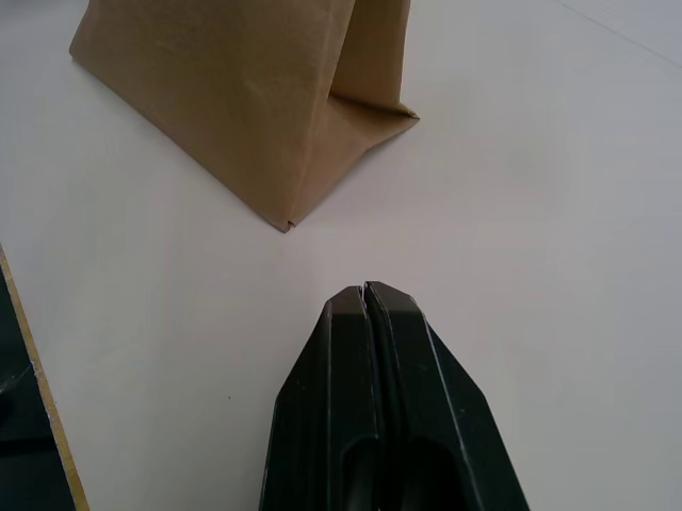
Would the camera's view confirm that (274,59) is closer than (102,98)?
Yes

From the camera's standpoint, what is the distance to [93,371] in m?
0.13

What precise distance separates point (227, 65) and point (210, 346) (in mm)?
100

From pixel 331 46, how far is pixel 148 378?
0.387 feet

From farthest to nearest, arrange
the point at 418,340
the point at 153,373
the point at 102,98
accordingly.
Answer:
the point at 102,98 → the point at 153,373 → the point at 418,340

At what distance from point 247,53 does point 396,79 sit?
0.203 ft

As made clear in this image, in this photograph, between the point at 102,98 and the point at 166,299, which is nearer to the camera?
the point at 166,299

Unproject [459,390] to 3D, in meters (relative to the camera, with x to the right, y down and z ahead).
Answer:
(0.018, 0.020, 0.062)

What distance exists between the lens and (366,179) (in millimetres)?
177

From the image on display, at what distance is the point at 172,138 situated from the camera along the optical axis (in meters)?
0.19

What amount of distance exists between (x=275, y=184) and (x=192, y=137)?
0.166 ft

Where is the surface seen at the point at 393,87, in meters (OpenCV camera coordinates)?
(0.025, -0.069, 0.177)

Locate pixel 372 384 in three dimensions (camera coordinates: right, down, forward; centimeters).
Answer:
(0.6, 1.9, 6.2)

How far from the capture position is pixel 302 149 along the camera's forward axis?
0.15 m

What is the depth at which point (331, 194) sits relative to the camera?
0.562 ft

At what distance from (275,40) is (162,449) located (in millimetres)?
130

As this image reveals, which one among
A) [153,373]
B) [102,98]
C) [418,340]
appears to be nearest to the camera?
[418,340]

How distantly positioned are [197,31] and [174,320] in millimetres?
108

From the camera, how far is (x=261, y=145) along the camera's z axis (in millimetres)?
155

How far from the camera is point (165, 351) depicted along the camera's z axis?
5.18 inches

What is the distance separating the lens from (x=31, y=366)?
13.1cm

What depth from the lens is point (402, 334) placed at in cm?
6.8
